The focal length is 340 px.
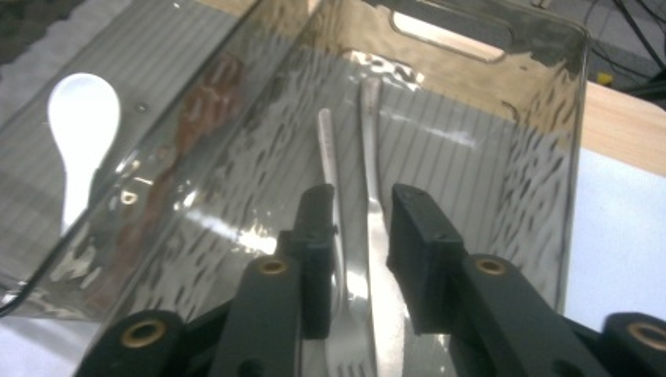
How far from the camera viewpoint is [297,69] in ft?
0.66

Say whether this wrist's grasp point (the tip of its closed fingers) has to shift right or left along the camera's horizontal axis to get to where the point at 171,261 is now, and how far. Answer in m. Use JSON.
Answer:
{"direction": "left", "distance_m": 0.078}

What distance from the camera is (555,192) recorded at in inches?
6.54

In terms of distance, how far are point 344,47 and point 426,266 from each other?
0.24 meters

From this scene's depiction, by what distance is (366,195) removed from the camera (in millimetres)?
228

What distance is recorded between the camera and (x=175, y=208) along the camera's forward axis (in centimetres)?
19.6

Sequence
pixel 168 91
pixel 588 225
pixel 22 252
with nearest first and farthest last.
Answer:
pixel 22 252
pixel 588 225
pixel 168 91

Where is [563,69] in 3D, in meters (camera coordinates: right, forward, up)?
(0.146, 0.215, 0.076)

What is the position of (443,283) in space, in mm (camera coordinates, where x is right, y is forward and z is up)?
(25, 76, -21)

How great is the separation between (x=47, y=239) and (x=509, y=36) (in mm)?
317

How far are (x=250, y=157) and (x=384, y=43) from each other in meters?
0.15

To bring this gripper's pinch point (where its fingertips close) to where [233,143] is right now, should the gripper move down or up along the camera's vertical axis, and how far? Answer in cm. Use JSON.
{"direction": "up", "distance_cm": 2.8}

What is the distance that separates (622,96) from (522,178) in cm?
18.1

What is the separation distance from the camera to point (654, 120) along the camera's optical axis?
290mm

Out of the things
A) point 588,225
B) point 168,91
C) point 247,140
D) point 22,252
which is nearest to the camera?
point 247,140

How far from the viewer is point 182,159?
18.5 cm

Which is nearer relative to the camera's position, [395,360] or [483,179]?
[395,360]

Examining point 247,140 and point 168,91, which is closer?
point 247,140

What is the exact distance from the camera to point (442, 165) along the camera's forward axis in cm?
24.1

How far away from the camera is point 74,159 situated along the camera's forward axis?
210 millimetres

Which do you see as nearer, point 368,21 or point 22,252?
point 22,252

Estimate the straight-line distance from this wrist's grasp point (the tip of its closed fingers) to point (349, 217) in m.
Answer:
0.11

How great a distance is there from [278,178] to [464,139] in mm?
138

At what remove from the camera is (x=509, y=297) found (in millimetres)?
61

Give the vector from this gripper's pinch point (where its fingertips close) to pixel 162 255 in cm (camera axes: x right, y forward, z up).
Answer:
(-7.8, 2.5, -2.0)

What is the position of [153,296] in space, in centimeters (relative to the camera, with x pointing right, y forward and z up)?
(-7.5, 14.2, -4.5)

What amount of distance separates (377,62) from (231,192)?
169mm
